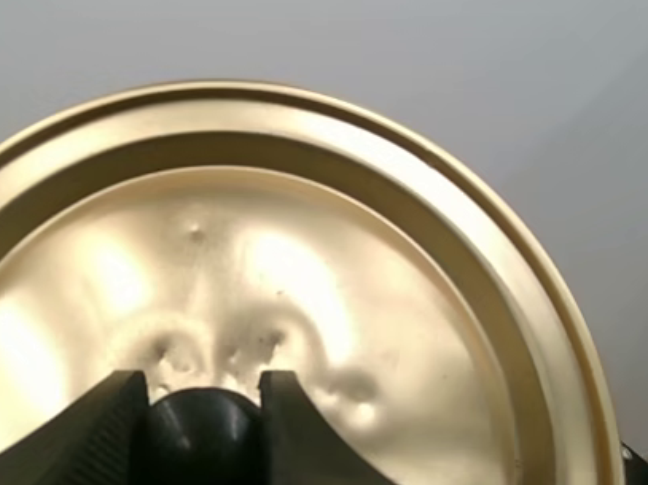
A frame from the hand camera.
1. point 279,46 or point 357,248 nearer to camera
point 357,248
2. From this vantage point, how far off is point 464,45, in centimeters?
47.6cm
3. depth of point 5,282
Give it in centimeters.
14.5cm
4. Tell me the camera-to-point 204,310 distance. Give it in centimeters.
14.8cm
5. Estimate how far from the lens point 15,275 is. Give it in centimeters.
14.5cm
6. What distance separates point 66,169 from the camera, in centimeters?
14.6cm
